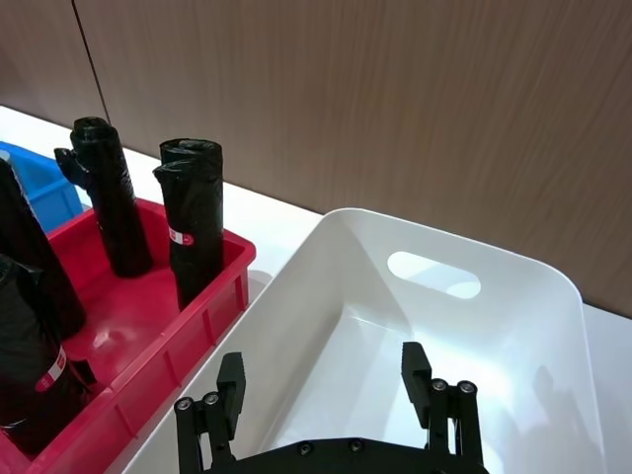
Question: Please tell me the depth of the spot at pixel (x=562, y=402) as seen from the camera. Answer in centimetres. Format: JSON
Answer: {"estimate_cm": 24.1}

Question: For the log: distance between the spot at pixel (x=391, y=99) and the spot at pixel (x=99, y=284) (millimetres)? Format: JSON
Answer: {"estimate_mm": 354}

